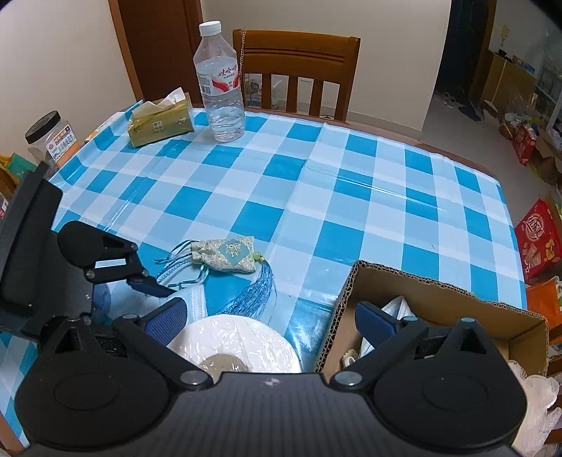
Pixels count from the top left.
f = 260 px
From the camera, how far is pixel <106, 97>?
It's roughly 106.5 cm from the lens.
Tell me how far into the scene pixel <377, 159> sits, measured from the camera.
Roughly 41.3 cm from the viewpoint.
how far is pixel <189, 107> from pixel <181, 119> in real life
About 3.7 cm, straight-line.
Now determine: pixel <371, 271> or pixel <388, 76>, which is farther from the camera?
The more distant is pixel <388, 76>.
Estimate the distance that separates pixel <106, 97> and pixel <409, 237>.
They're about 154.4 cm apart.
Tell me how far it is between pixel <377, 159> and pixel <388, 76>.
Around 163.3 cm, point to point.
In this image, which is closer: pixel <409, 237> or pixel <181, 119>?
That's pixel <409, 237>.
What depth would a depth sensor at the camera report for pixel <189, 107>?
46.7 cm, roughly.
